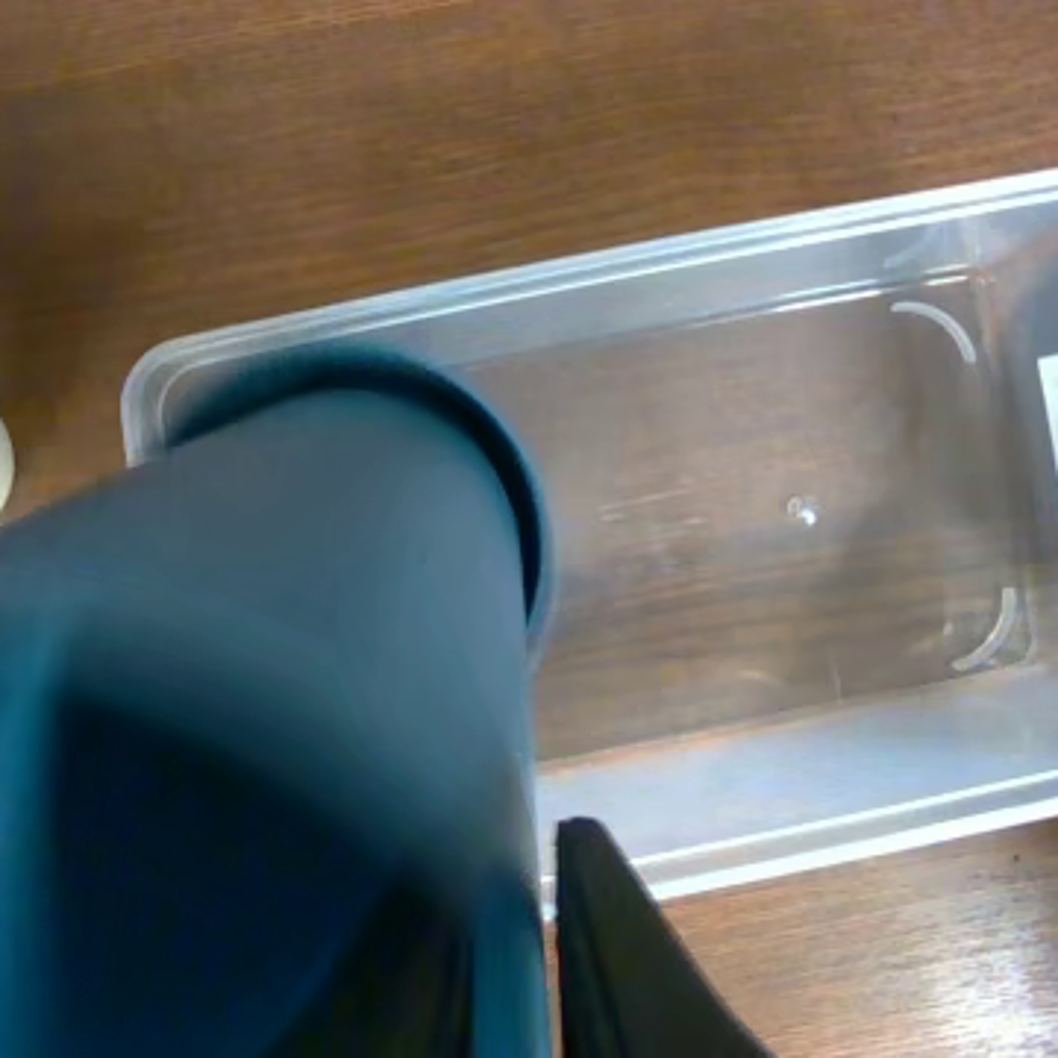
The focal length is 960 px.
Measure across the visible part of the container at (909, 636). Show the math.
Physical size ≈ 18.6 cm
Edges: (649, 242), (774, 874)
Size in the image = sqrt((774 - 649)^2 + (874 - 242)^2) = 644 px
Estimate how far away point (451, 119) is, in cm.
36.3
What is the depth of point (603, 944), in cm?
6.8
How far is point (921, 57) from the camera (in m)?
0.367
